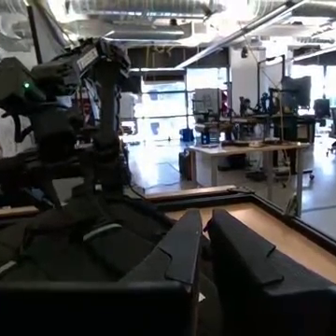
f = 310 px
| TCP lateral offset to the backpack seen at (61, 252) | left by 0.16 m |
| remaining stroke from the gripper tips to the backpack seen at (61, 252) | 0.23 m |
| in-hand camera vertical offset from the tool axis to the backpack seen at (61, 252) | down by 0.18 m |
